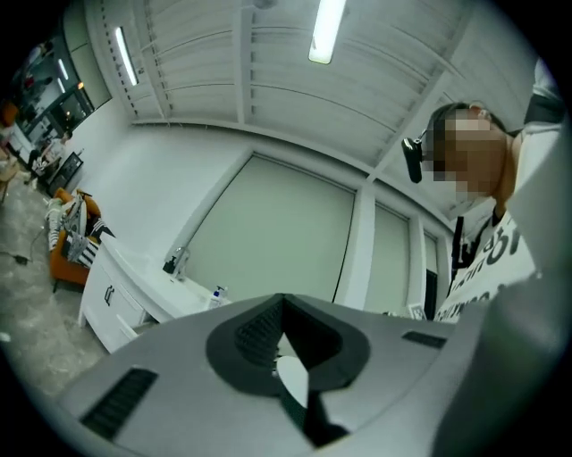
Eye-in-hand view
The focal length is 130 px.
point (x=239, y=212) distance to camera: 140 cm
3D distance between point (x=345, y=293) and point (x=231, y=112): 272 cm
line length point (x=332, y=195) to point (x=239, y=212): 117 cm
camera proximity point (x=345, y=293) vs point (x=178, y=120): point (x=345, y=293)
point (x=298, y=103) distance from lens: 128 cm
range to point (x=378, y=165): 139 cm
